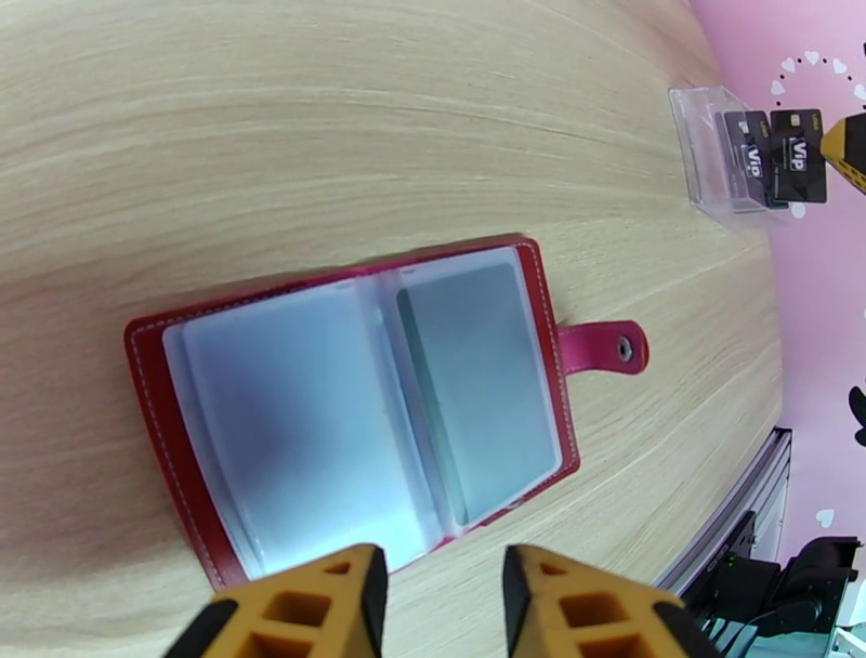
- For the slowest grab of the dark credit card @ [789, 124], should the gripper parked at the right or left edge of the picture be used?
- left
- With the camera held level facing south, which way from centre lies the dark credit card @ [789, 124], west or east?
- west
